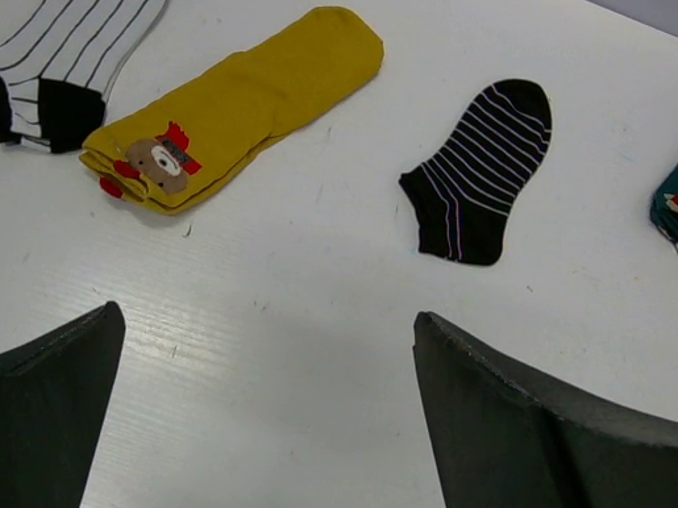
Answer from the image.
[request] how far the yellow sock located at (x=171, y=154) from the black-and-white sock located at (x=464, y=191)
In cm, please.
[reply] Approx. 24 cm
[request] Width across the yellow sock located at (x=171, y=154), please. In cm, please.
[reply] Approx. 8 cm
